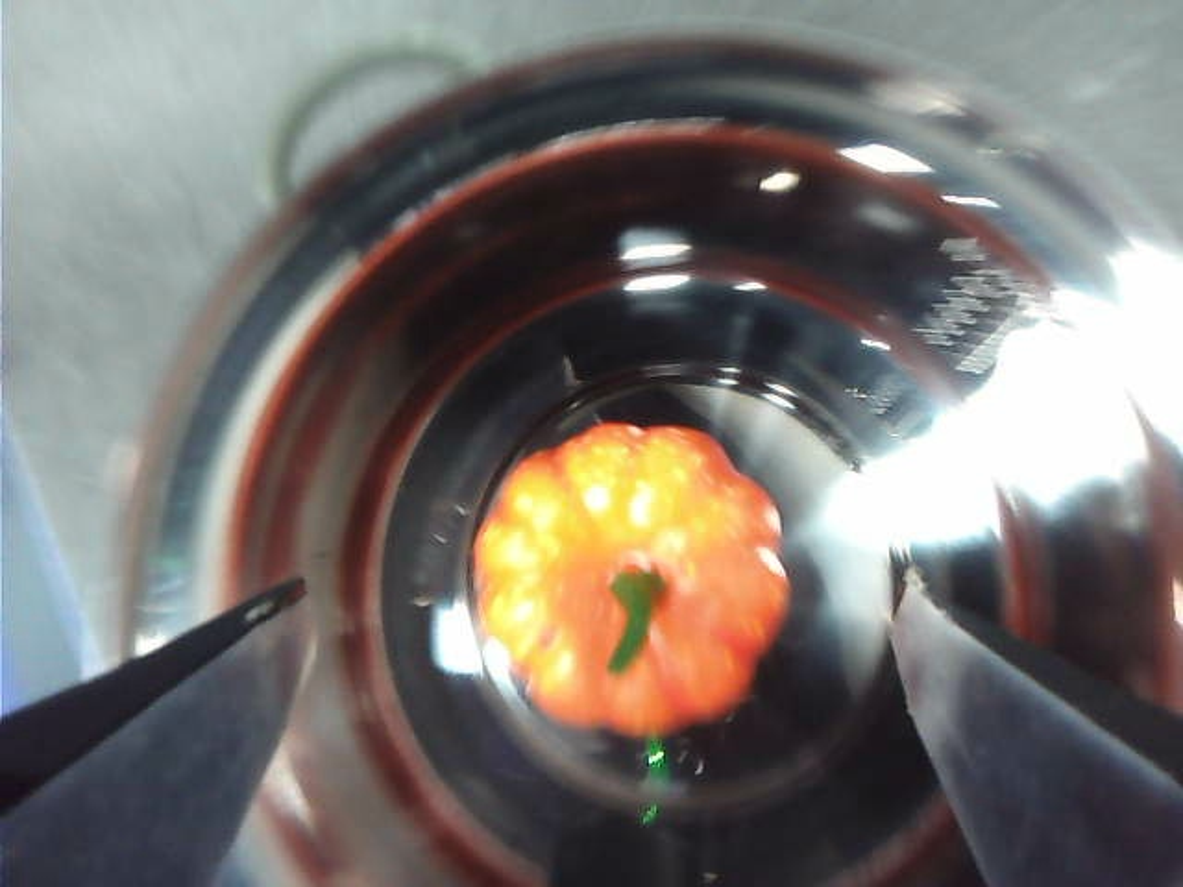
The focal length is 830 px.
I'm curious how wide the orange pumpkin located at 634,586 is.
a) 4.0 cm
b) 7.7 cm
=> b
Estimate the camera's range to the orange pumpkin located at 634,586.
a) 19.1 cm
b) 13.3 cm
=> a
